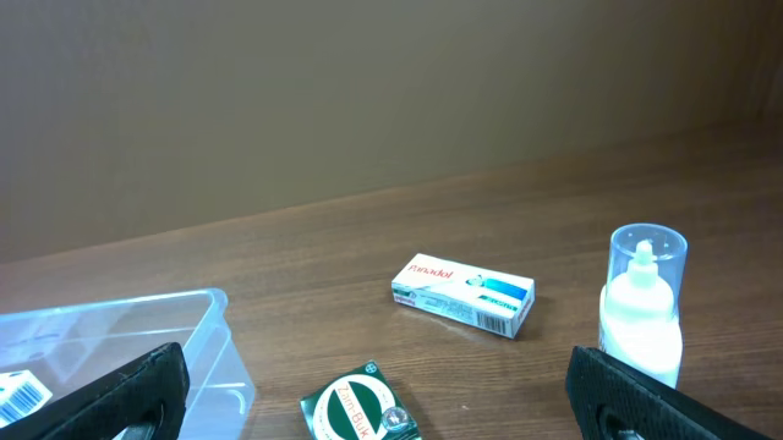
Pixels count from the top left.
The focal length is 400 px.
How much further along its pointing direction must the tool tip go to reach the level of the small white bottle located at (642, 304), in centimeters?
7.5 cm

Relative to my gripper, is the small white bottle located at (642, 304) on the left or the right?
right

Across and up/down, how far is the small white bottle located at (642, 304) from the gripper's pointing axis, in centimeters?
right by 11.5 cm, down by 3.8 cm

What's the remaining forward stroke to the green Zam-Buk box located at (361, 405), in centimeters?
11.6 cm

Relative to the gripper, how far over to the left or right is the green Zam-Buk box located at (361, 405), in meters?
left by 0.018 m

